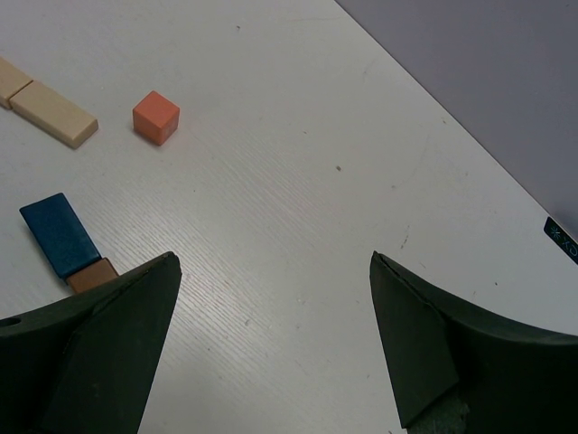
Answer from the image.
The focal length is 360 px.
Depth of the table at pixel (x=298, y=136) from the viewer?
about 39.5 cm
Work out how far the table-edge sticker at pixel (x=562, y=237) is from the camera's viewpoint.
about 50.5 cm
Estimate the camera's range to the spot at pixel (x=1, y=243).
about 26.2 cm
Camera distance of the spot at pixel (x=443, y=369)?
about 8.0 cm
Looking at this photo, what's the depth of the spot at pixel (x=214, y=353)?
about 28.9 cm
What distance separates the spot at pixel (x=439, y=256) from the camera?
about 41.0 cm
